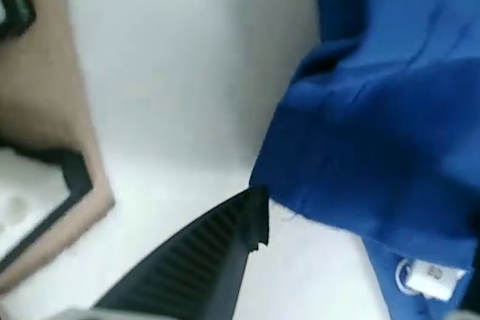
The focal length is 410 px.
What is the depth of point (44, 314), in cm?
15.0
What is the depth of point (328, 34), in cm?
11.9
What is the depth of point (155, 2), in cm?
11.8
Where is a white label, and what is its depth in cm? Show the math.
Location: (430, 279)
Opposite edges: (408, 274), (454, 286)
Size in the image = √((454 - 408)² + (286 - 274)²) = 48 px
Real size ≈ 1.6 cm
Distance = focal length × real size / size in the image = 410 × 1.6 / 48 = 13.7 cm
